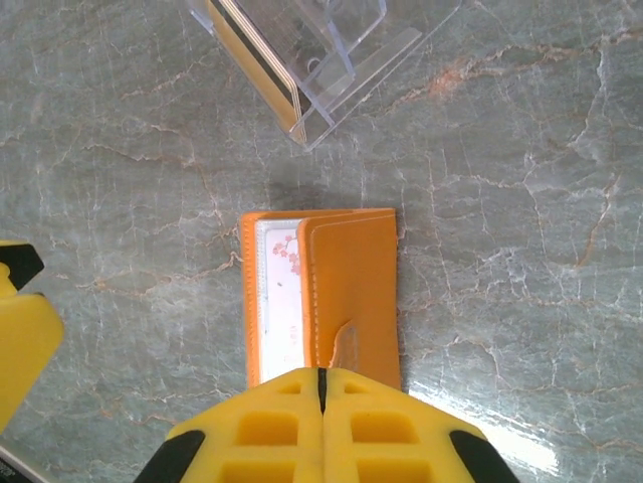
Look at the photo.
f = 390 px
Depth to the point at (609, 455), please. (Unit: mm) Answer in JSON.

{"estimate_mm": 171}

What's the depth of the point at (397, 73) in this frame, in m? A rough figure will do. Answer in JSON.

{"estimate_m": 0.19}

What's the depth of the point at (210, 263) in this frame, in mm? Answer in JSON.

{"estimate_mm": 248}

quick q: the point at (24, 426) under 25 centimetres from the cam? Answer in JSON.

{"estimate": false}

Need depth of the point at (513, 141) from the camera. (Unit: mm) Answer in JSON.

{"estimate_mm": 175}

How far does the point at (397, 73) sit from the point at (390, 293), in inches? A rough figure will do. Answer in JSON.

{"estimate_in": 4}

